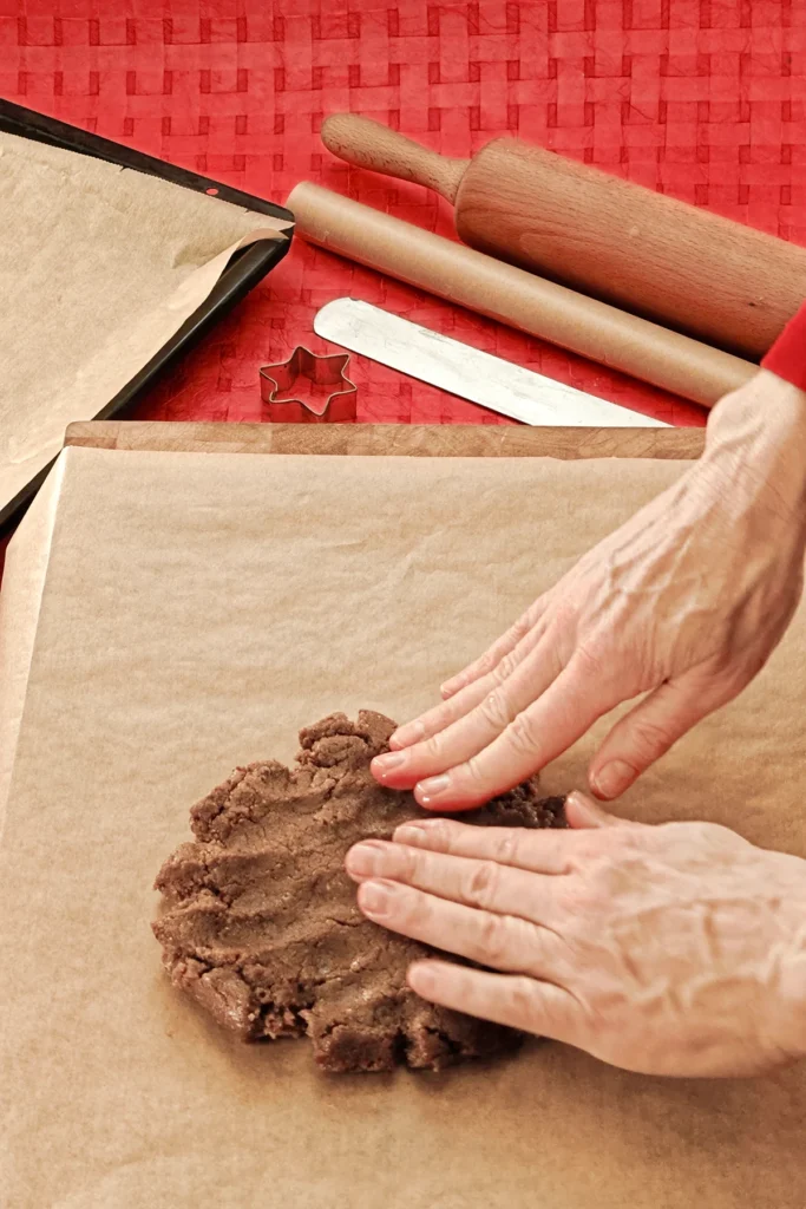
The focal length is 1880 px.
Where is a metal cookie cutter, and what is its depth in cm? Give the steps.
Position in the image: (318, 378)
Endpoints: (260, 385), (355, 392)
Size in the image = sqrt((355 - 260)^2 + (392 - 385)^2) = 95 px
Real size ≈ 5.2 cm
Distance = focal length * real size / size in the image = 1880 * 5.2 / 95 = 102.9 cm
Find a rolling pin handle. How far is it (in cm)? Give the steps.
Position in the image: (391, 154)
Endpoints: (321, 126), (459, 182)
Size in the image = sqrt((459 - 321)^2 + (182 - 126)^2) = 149 px
Real size ≈ 8.7 cm
Distance = focal length * real size / size in the image = 1880 * 8.7 / 149 = 109.8 cm
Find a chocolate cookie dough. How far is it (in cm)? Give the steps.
Position in the image: (306, 908)
Endpoints: (259, 763), (371, 1067)
Size in the image = sqrt((371 - 259)^2 + (1067 - 763)^2) = 324 px
Real size ≈ 13.7 cm
Distance = focal length * real size / size in the image = 1880 * 13.7 / 324 = 79.5 cm
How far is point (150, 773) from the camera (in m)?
0.85
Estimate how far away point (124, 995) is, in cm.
79.8
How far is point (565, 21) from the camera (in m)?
1.20
